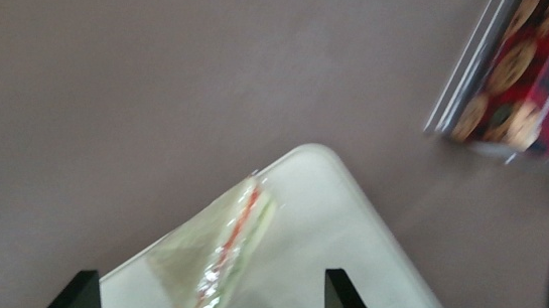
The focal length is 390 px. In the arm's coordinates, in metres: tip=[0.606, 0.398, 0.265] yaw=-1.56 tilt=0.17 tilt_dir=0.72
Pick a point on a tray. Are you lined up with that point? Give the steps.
Tray: at (316, 229)
Spot straight below the gripper: (259, 189)
Gap right in the image: about 0.060 m
Gap up in the image: about -0.046 m
Image right, in the arm's axes = (cos(yaw), sin(yaw)) = (cos(-1.56), sin(-1.56)) = (0.011, -1.000)
Image up, in the arm's axes = (-sin(yaw), cos(yaw)) = (1.000, 0.011)
Move = gap right * image right + gap up * image up = 0.060 * (0.011, -1.000) + (-0.046) * (1.000, 0.011) = (-0.045, -0.061) m
Target = tip + move = (0.606, 0.398) + (-0.045, -0.061) = (0.561, 0.337) m
Length of the move = sqrt((-0.045)^2 + (-0.061)^2) = 0.076 m
Lined up (within 0.02 m)? 0.076 >= 0.02, so no
